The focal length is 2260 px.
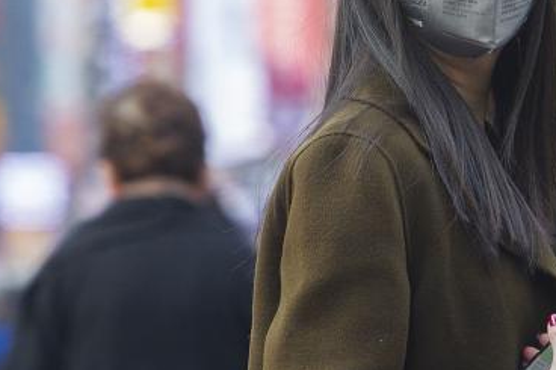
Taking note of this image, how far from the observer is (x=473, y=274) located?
3.20 metres

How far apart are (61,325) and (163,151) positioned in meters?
0.58

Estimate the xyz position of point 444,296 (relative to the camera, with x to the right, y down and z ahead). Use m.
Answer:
(0.23, 0.16, 3.16)

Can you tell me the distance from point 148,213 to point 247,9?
3989 centimetres

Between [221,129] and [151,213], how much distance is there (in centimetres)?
3844

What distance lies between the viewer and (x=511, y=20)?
3360 millimetres

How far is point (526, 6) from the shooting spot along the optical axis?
11.1ft

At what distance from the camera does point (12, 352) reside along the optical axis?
631 cm

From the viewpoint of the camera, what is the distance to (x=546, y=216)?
134 inches

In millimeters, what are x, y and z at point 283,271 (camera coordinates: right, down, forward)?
(7, 121, 3164)

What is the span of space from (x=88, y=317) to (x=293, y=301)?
122 inches

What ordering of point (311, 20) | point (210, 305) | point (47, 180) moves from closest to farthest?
point (311, 20) < point (210, 305) < point (47, 180)

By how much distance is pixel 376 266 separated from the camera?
10.1ft

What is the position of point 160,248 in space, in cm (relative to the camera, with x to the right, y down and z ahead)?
(-33, 18, 630)

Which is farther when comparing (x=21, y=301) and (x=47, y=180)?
(x=47, y=180)

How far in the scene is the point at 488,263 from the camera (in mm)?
3211

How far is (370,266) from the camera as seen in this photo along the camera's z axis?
3.09 metres

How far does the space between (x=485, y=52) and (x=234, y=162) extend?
37.3 metres

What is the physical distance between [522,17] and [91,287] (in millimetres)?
3009

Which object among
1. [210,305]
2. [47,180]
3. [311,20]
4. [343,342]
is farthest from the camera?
[47,180]

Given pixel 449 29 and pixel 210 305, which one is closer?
pixel 449 29

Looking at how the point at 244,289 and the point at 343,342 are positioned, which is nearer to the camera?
the point at 343,342

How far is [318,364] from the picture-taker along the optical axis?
308 centimetres
